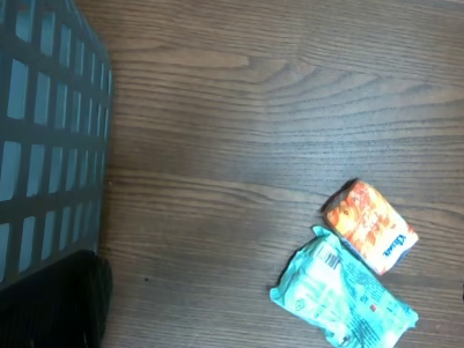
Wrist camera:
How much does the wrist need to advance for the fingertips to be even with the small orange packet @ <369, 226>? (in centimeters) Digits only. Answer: 19.9
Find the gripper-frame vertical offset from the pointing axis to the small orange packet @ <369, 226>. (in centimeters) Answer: 14.5 down
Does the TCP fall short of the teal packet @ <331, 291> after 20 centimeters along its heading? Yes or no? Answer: no
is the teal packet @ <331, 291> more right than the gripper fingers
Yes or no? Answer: yes
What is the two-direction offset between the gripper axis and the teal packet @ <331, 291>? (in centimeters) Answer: 4.2 right, then 19.7 down
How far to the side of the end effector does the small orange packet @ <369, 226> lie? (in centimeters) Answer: 7.7 right
